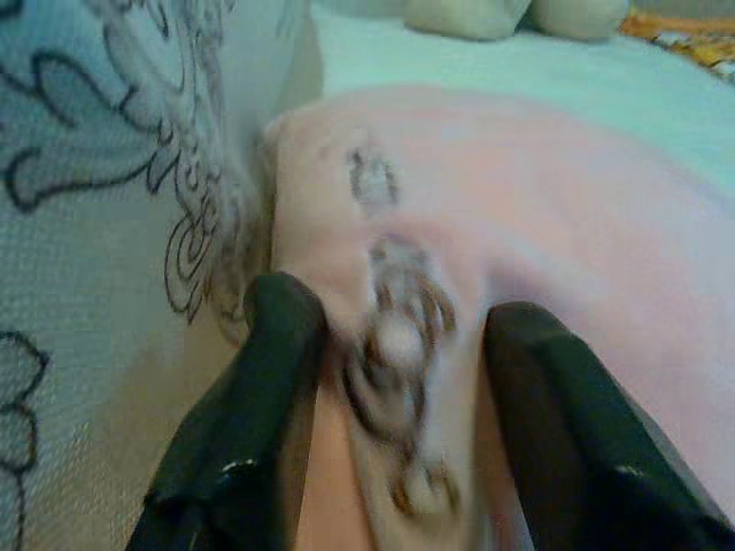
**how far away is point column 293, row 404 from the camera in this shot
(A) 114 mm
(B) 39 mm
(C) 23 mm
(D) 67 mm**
(D) 67 mm

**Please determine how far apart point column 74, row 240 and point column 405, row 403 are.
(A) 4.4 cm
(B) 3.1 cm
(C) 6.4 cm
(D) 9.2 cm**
(C) 6.4 cm

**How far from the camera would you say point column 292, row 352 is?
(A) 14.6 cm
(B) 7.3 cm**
(B) 7.3 cm

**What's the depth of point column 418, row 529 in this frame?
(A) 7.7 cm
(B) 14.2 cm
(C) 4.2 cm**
(A) 7.7 cm

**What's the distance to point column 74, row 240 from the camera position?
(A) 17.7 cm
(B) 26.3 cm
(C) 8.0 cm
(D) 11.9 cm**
(C) 8.0 cm

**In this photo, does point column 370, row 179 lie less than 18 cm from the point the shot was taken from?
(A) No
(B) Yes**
(B) Yes

